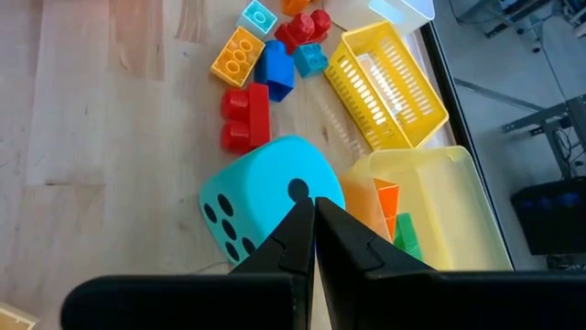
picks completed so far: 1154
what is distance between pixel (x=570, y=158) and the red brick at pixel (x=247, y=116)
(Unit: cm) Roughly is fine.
314
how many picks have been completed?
1154 picks have been completed so far.
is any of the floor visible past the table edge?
Yes, on the right
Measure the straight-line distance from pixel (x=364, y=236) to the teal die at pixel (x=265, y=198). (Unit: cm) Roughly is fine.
12
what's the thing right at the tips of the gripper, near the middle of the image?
A large teal die with black dots
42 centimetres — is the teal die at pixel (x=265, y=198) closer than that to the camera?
yep
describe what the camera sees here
A black gripper is over a wooden table with a big teal die, colourful toy bricks and some plastic containers near the edge.
